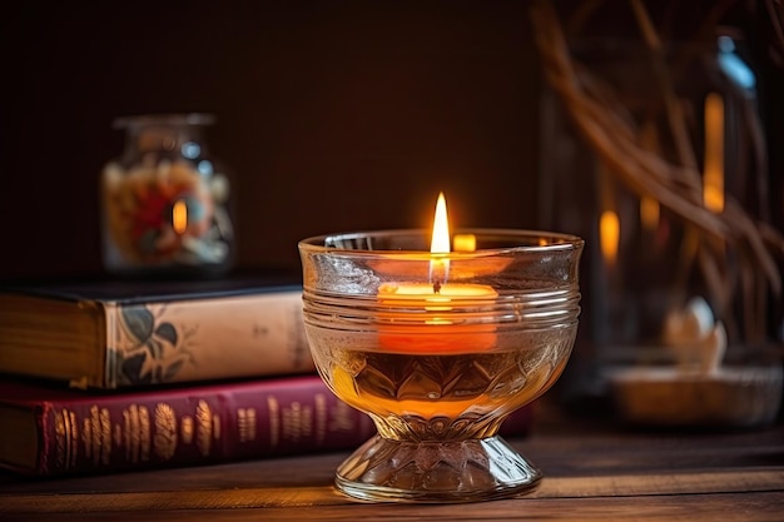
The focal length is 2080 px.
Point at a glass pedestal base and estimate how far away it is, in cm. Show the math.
Pixel: (436, 471)
Edge pixels: (336, 476), (539, 471)
Span in the image = √((539 − 336)² + (476 − 471)²) = 203 px
Actual span ≈ 7.3 cm
Depth = focal length × actual span / span in the image = 2080 × 7.3 / 203 = 74.8 cm
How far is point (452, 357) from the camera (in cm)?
72.4
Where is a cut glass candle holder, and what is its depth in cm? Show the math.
Pixel: (440, 352)
Edge pixels: (410, 500), (465, 232)
Span in the image = √((465 − 410)² + (500 − 232)²) = 274 px
Actual span ≈ 9.7 cm
Depth = focal length × actual span / span in the image = 2080 × 9.7 / 274 = 73.6 cm
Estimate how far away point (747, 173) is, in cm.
93.5
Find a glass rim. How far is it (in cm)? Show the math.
Pixel: (489, 233)
Edge pixels: (298, 243), (584, 240)
Span in the image = √((584 − 298)² + (243 − 240)²) = 286 px
Actual span ≈ 10.6 cm
Depth = focal length × actual span / span in the image = 2080 × 10.6 / 286 = 77.1 cm
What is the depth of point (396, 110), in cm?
102.1
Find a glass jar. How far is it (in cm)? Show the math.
Pixel: (165, 200)
Edge pixels: (159, 115), (172, 274)
Span in the image = √((172 − 159)² + (274 − 115)²) = 160 px
Actual span ≈ 7.0 cm
Depth = focal length × actual span / span in the image = 2080 × 7.0 / 160 = 91.0 cm
